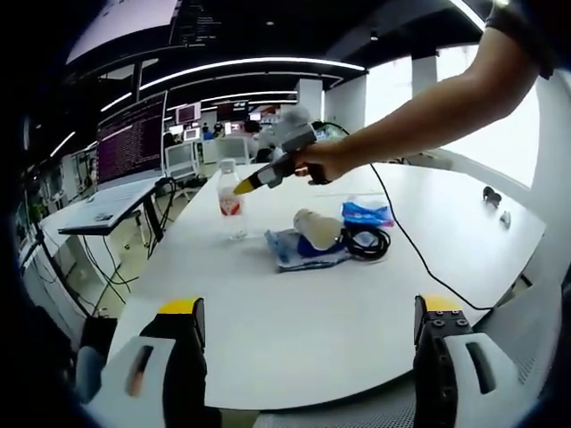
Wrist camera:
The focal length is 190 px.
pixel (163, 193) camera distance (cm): 278
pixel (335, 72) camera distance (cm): 414
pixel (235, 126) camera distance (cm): 296
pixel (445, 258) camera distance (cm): 34
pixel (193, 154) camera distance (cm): 238
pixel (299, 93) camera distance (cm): 475
